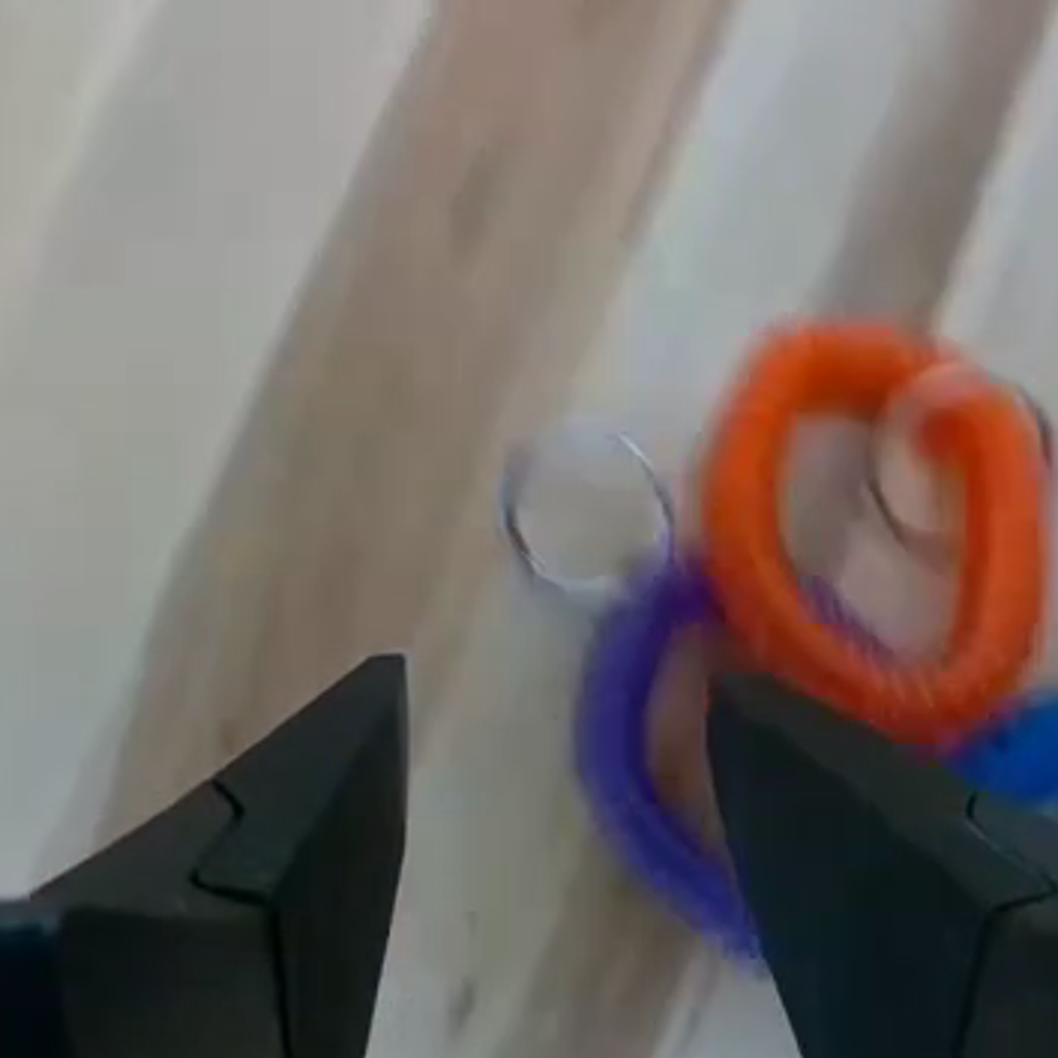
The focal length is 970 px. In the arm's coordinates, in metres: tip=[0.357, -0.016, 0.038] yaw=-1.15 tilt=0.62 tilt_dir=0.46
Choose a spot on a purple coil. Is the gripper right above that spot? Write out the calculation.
Purple coil: pixel (657, 747)
Spot straight below the gripper: (547, 734)
Error right in the image ~ 0.014 m
Error up in the image ~ -0.002 m
Image right, in the arm's axes = (cos(yaw), sin(yaw)) = (cos(-1.15), sin(-1.15)) = (0.408, -0.913)
Image up, in the arm's axes = (-sin(yaw), cos(yaw)) = (0.913, 0.408)
Move = error right * image right + error up * image up = 0.014 * (0.408, -0.913) + (-0.002) * (0.913, 0.408) = (0.004, -0.014) m
New position = tip + move = (0.357, -0.016) + (0.004, -0.014) = (0.361, -0.030) m
Length of the move = sqrt(0.004**2 + (-0.014)**2) = 0.015 m
Lined up (within 0.02 m)? 0.015 < 0.02, so yes
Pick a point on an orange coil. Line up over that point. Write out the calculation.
Orange coil: pixel (867, 526)
Spot straight below the gripper: (547, 734)
Error right in the image ~ 0.044 m
Error up in the image ~ 0.027 m
Image right, in the arm's axes = (cos(yaw), sin(yaw)) = (cos(-1.15), sin(-1.15)) = (0.408, -0.913)
Image up, in the arm's axes = (-sin(yaw), cos(yaw)) = (0.913, 0.408)
Move = error right * image right + error up * image up = 0.044 * (0.408, -0.913) + 0.027 * (0.913, 0.408) = (0.043, -0.029) m
New position = tip + move = (0.357, -0.016) + (0.043, -0.029) = (0.400, -0.045) m
Length of the move = sqrt(0.043**2 + (-0.029)**2) = 0.052 m
Lined up before the move (within 0.02 m)? 0.052 >= 0.02, so no
